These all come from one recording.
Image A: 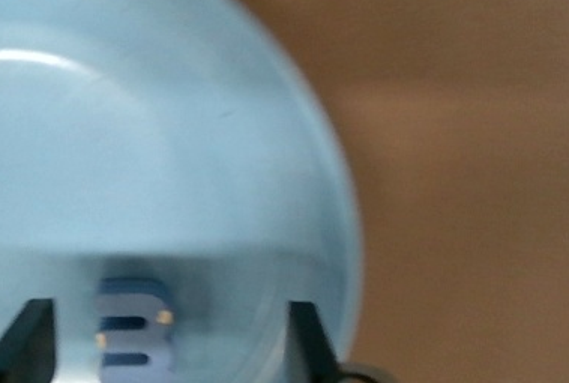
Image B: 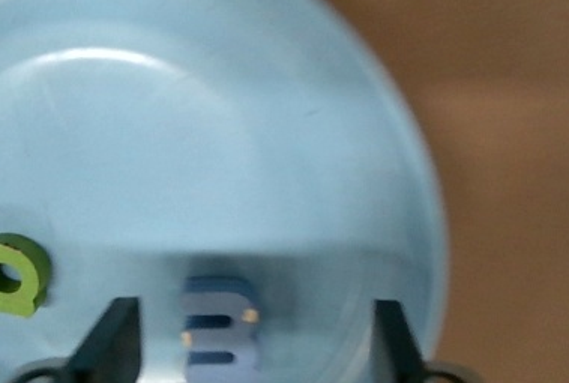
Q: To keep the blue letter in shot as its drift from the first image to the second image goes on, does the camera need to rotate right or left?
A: right
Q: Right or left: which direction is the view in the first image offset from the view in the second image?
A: right
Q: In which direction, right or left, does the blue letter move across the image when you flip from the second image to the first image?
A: left
